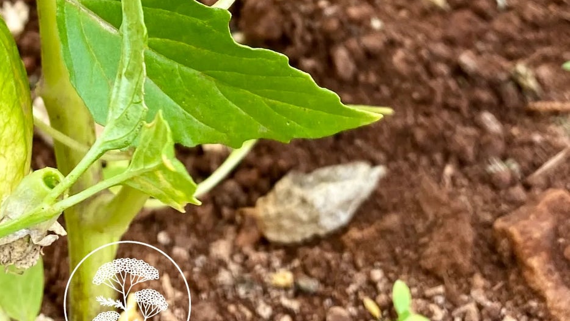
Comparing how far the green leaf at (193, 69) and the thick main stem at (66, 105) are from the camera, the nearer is the green leaf.
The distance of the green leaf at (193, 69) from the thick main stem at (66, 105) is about 5 cm.
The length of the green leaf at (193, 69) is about 6 cm.
